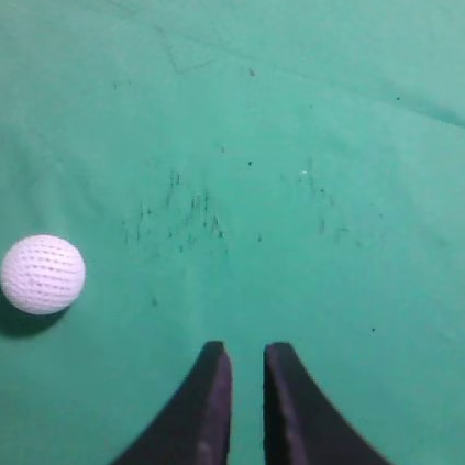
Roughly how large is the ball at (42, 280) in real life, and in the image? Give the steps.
Actual size ≈ 4.0 cm
Endpoints: (42, 234), (42, 314)
Size in pixels = 314 - 234 = 80 px
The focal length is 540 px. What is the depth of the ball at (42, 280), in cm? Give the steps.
Distance = focal length · actual size / size in pixels = 540 · 4.0 / 80 = 27.0 cm
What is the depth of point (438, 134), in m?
0.308
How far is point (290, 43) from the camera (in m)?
0.316
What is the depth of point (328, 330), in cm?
29.4
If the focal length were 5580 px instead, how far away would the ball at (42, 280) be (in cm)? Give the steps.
Distance = focal length · actual size / size in pixels = 5580 · 4.0 / 80 = 279.0 cm
